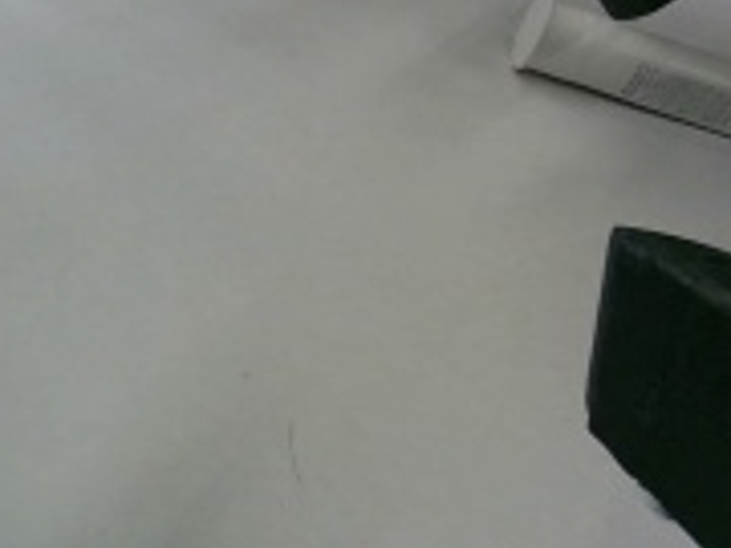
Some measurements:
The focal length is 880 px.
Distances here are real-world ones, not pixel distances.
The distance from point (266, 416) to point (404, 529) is 1.4 in.
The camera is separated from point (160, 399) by 7.2 in.
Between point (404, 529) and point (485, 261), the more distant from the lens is point (485, 261).
